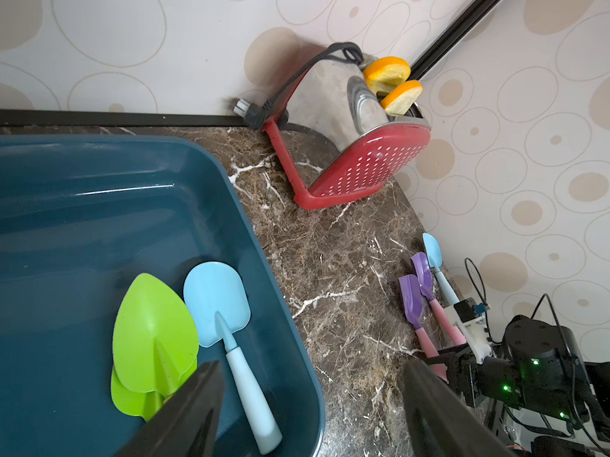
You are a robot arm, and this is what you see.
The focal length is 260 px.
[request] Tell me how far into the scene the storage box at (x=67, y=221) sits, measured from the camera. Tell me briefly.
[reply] 26.8 centimeters, roughly.
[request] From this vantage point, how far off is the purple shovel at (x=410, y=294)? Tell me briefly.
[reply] Roughly 50.7 centimeters from the viewpoint.
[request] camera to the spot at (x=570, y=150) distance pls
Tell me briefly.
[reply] Somewhere near 53.1 centimeters.
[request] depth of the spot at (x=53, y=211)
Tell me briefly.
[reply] About 26.4 centimeters.
